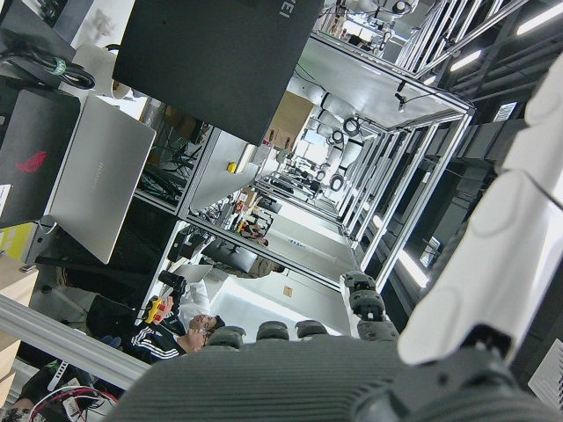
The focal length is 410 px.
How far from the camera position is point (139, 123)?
0.824 m

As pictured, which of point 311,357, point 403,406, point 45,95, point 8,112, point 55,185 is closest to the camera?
point 403,406

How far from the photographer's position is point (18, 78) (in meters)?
0.667

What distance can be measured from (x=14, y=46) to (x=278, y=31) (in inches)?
16.06

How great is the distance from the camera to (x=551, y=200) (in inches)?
4.79

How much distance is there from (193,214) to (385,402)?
2.328m

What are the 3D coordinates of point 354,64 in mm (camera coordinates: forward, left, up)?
(2250, -394, 824)

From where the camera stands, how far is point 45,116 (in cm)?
71.4

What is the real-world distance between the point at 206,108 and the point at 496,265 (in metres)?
0.667

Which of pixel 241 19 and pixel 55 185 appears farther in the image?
pixel 55 185

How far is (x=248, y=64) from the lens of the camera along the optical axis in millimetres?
700

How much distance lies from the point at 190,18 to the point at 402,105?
5.597ft

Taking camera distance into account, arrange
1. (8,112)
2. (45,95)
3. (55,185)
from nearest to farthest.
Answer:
(8,112), (45,95), (55,185)

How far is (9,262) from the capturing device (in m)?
0.794

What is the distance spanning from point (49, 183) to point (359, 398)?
0.861 meters

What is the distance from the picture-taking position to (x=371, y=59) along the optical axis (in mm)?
2124

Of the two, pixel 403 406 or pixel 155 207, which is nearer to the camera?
pixel 403 406

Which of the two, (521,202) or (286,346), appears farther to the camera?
(286,346)

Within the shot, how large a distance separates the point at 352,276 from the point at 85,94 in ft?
2.637

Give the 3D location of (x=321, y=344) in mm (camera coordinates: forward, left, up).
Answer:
(149, -14, -48)

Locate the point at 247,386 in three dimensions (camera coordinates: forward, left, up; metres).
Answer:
(0.127, 0.011, -0.054)

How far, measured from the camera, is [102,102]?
0.870m

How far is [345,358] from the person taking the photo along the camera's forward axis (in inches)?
5.50
